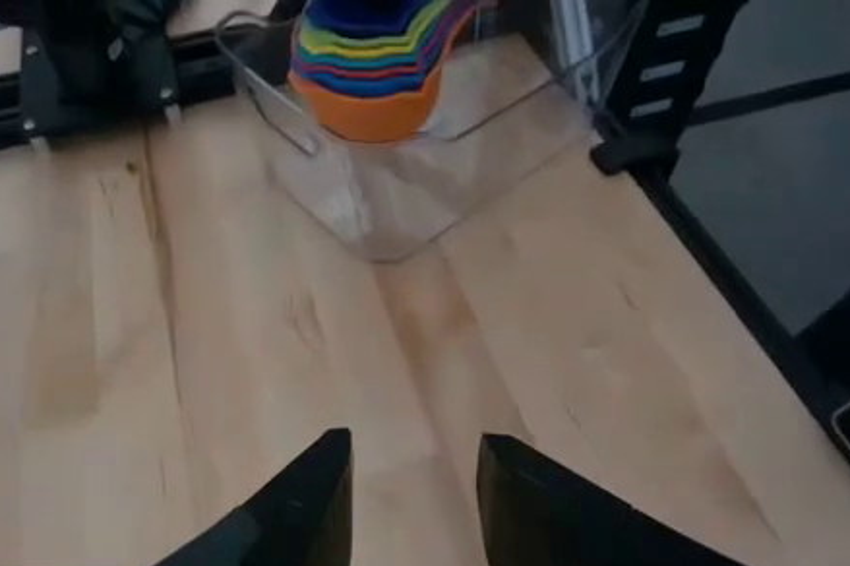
1. Is 600 mm more than the distance from the fingertips to the basket located at (421, 185)? True or false?
true
